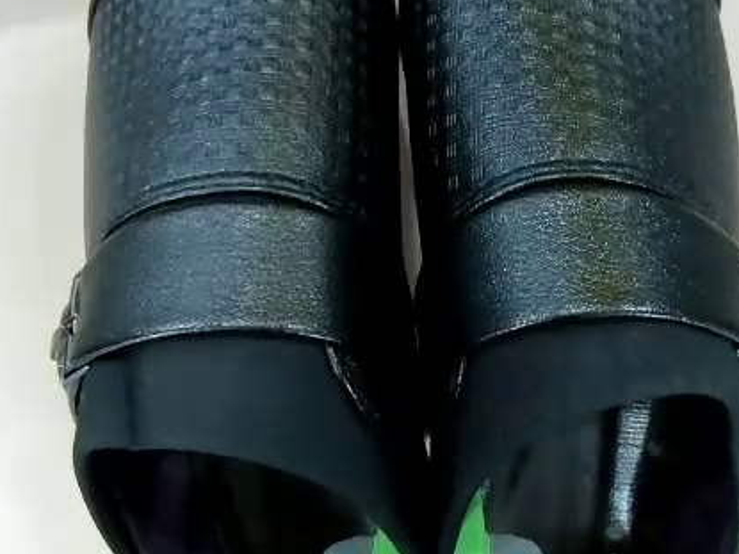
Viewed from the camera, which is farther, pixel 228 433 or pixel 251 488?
pixel 251 488

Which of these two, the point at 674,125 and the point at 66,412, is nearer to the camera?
the point at 674,125

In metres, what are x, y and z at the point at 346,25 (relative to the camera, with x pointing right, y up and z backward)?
(-0.005, 0.050, -0.124)

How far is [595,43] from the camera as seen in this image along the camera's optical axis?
0.11 metres

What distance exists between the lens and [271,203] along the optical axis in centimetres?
10.9

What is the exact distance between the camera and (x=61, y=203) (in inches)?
9.20

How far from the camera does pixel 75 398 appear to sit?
10.6 centimetres

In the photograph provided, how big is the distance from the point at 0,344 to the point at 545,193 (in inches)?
9.37

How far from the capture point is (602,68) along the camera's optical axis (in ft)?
0.36

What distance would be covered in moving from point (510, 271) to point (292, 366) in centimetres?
3.8

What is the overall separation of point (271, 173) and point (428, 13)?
0.159 ft

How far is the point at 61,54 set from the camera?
8.75 inches

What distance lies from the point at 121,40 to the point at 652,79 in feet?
0.35

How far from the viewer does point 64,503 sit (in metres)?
0.26

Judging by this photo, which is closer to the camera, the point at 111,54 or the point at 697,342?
the point at 697,342

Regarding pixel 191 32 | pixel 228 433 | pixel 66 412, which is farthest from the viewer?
pixel 66 412

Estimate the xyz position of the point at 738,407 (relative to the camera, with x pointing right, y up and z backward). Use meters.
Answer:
(0.063, -0.022, -0.097)

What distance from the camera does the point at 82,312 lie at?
108 millimetres

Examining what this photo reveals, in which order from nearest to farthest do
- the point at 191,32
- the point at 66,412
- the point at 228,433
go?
1. the point at 228,433
2. the point at 191,32
3. the point at 66,412

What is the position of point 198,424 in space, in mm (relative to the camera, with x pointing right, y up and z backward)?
(-26, -22, -93)

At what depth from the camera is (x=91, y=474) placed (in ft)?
0.34

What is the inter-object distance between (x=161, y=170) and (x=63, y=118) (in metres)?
0.15
